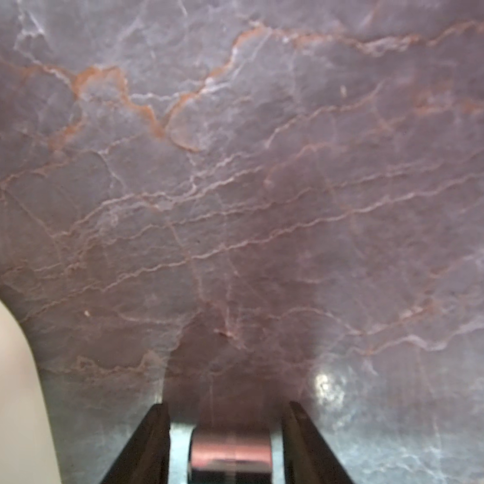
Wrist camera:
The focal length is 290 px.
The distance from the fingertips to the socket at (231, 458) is 1.1cm.
